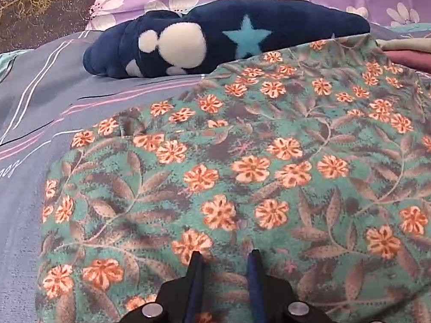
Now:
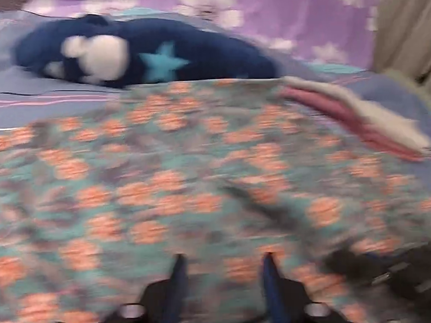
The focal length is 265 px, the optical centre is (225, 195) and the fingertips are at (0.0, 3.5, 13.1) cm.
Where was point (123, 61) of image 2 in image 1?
[202, 46]
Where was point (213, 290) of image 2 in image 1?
[353, 270]
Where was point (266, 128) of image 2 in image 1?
[373, 84]
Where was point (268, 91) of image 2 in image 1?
[364, 47]
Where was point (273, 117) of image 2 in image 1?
[377, 72]
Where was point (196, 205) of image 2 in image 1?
[323, 171]
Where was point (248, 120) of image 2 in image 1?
[352, 79]
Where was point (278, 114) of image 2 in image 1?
[381, 69]
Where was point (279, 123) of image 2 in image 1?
[385, 79]
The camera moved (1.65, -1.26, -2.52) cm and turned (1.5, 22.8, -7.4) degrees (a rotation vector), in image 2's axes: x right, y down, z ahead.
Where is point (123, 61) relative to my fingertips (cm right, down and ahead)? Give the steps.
Match in image 1: (202, 46)
Lens distortion: too large to triangulate
Estimated depth ≈ 26.5 cm
Right of the camera ≈ -12.0 cm
Down from the camera ≈ -15.7 cm
From the fingertips = (right, down, depth) - fingertips = (-12.0, -15.7, 26.5) - (0.0, 3.5, 13.1) = (-12.0, -19.2, 13.4) cm
Between the fingers? no
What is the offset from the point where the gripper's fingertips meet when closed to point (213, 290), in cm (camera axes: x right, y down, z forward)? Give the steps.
Match in image 1: (353, 270)
Lens distortion: too large to triangulate
Estimated depth ≈ 14.0 cm
Right of the camera ≈ -0.7 cm
Down from the camera ≈ 5.3 cm
From the fingertips = (right, down, depth) - fingertips = (-0.7, 5.3, 14.0) - (0.0, 3.5, 13.1) = (-0.7, 1.8, 0.9) cm
Between the fingers? no
